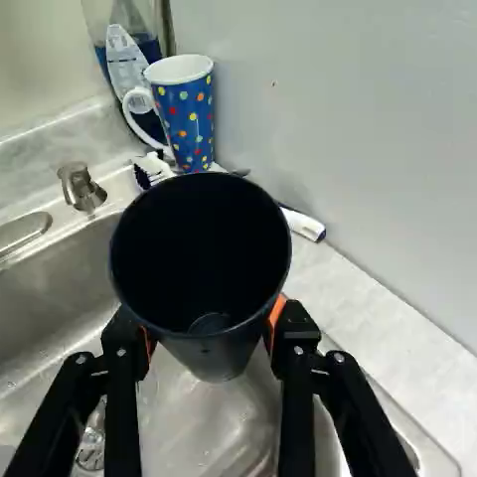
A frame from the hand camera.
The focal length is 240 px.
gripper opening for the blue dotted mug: 12 cm.
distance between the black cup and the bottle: 32 cm.
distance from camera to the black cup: 17 cm.
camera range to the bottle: 31 cm.
